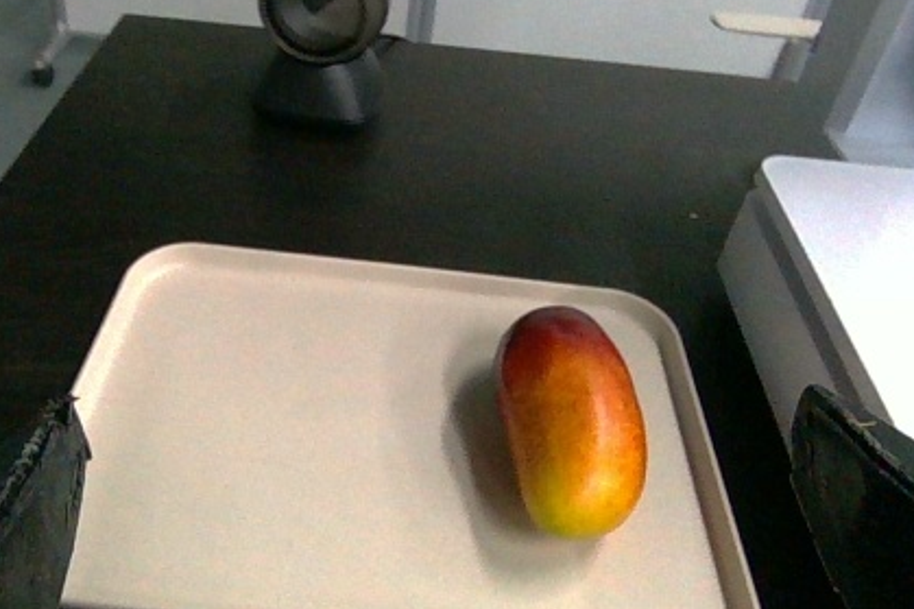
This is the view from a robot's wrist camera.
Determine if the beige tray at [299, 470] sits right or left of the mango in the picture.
left
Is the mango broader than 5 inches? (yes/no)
no
